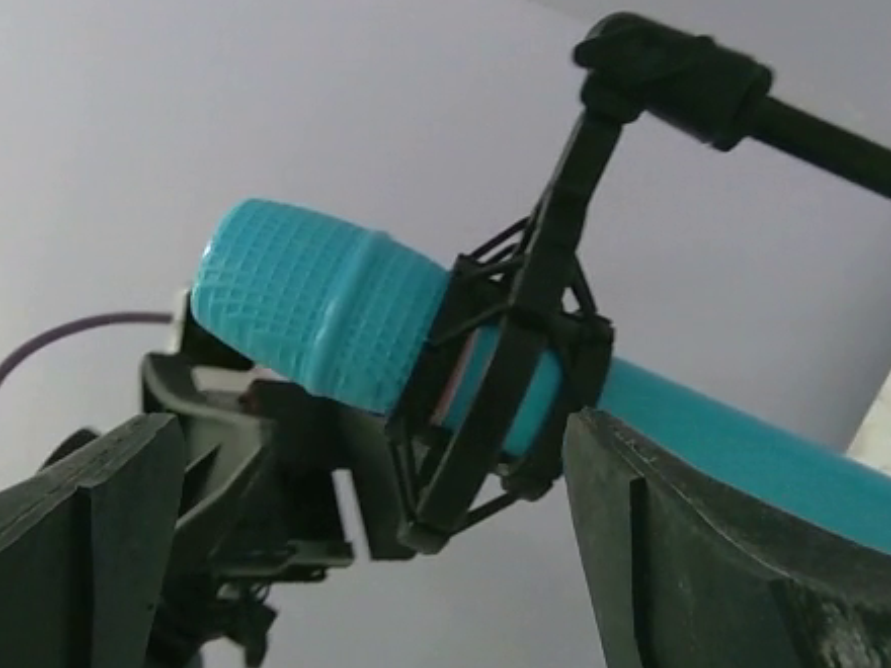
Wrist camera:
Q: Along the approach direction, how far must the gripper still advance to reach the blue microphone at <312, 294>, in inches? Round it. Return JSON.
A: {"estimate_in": 2}
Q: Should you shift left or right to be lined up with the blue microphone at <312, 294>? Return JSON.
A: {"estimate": "left"}
